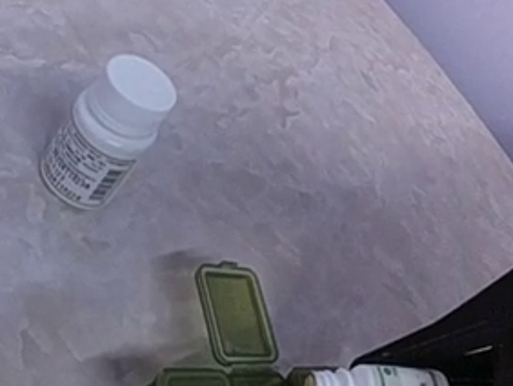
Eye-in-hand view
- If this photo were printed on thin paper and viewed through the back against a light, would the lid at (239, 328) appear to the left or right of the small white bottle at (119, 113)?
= left
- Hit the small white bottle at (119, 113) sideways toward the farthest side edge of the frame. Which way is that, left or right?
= right
